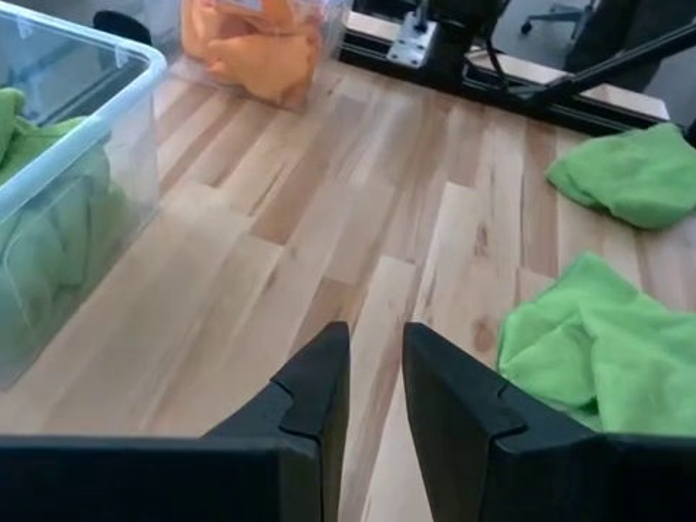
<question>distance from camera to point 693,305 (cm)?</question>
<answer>48.3 cm</answer>
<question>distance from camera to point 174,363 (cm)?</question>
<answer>35.4 cm</answer>
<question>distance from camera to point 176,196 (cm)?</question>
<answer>46.7 cm</answer>
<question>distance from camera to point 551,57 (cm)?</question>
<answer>285.2 cm</answer>
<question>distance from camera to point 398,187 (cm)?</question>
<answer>53.1 cm</answer>
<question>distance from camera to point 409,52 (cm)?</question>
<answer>70.1 cm</answer>
